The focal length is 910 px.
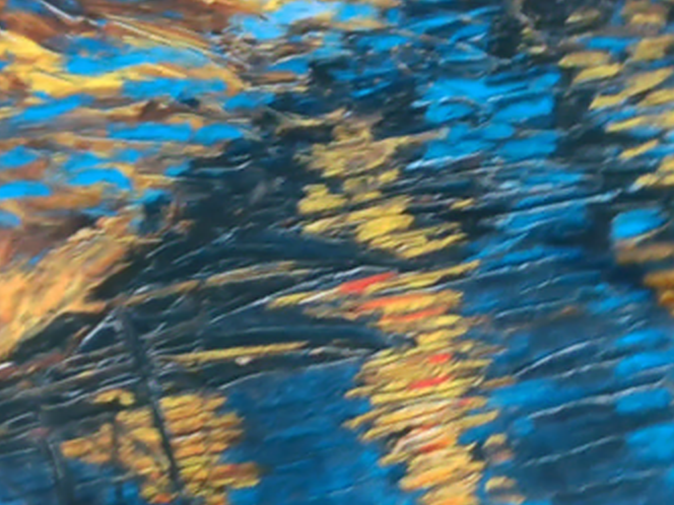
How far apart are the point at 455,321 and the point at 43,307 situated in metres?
0.18

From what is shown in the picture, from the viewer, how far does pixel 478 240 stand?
38.8cm

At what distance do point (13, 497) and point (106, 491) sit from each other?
0.04m

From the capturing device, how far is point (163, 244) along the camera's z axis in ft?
1.36

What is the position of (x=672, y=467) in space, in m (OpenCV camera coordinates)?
(0.144, 0.092, 0.378)

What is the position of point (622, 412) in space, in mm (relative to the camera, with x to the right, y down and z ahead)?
(122, 69, 381)

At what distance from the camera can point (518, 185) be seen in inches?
15.02

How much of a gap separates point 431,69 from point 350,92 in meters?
0.04

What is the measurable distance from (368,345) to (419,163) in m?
0.08

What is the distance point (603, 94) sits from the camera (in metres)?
0.38

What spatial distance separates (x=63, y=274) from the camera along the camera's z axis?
0.42 meters

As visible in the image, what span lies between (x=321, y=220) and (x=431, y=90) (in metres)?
0.07

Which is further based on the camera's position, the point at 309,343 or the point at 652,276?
the point at 309,343

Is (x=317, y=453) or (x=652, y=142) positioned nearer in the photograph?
(x=652, y=142)

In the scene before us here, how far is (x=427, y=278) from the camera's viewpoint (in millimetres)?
394

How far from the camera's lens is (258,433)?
1.345 ft

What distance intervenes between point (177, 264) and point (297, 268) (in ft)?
0.17

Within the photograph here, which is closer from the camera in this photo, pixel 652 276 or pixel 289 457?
pixel 652 276

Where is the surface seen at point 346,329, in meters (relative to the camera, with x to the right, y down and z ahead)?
(0.004, 0.034, 0.401)

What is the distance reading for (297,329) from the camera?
40.5 cm

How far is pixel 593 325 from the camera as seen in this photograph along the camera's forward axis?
0.38m
